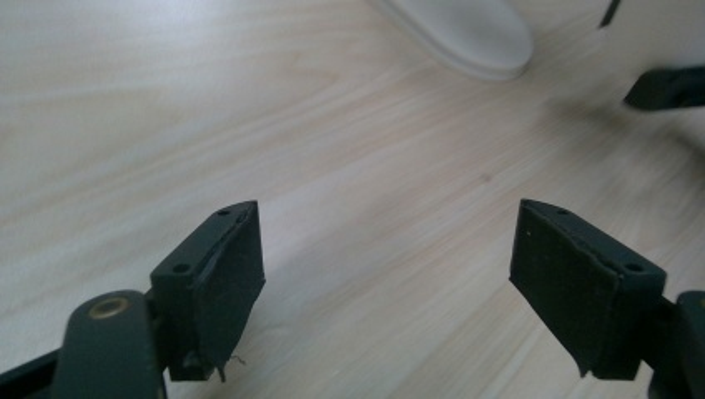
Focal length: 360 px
**Question:** Which is farther away in this picture, the spot at pixel (611, 102) or the spot at pixel (388, 73)?
**Answer:** the spot at pixel (611, 102)

**Question:** What's the camera depth reading for the spot at pixel (233, 157)? A rough figure will do.
**Answer:** about 15 centimetres

**Question:** Tell me if the spot at pixel (542, 87) is beyond 10 centimetres from the camera.
**Answer:** yes

**Question:** Along the viewing direction, how far away is the spot at pixel (228, 57)? A rough figure will do.
**Answer:** about 17 centimetres

**Question:** What's the 3D distance the spot at pixel (611, 102) to the spot at pixel (233, 157)? A rough figure will do.
**Answer:** about 28 centimetres

